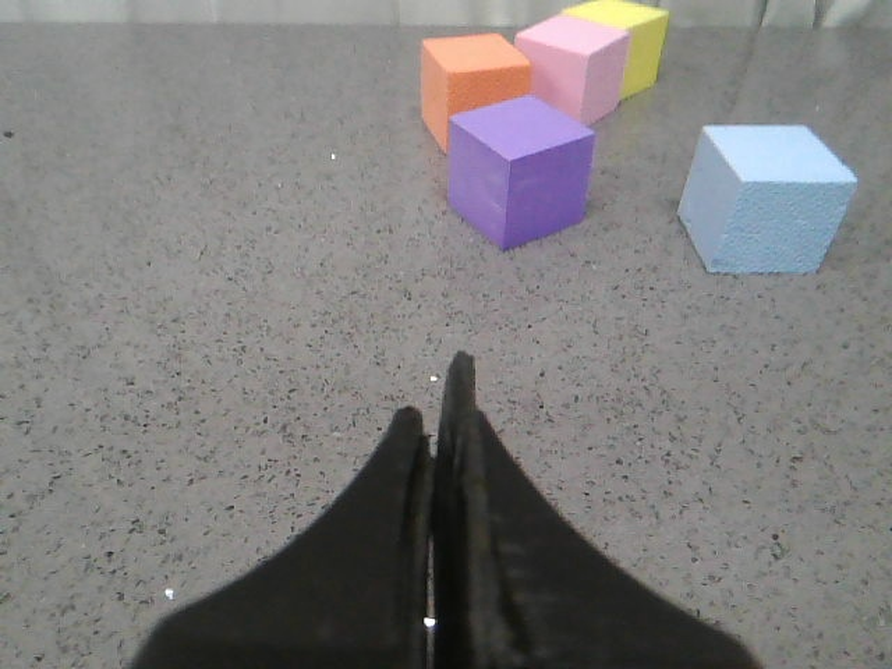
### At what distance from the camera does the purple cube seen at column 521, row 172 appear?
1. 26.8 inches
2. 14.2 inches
2.

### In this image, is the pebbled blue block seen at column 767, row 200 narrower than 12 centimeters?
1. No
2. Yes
2.

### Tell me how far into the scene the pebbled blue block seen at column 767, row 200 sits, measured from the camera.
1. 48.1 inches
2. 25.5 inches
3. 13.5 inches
3.

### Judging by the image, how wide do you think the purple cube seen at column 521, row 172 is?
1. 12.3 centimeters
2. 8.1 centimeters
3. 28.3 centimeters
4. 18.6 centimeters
2.

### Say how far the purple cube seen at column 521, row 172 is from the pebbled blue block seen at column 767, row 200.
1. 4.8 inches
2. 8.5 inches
1.

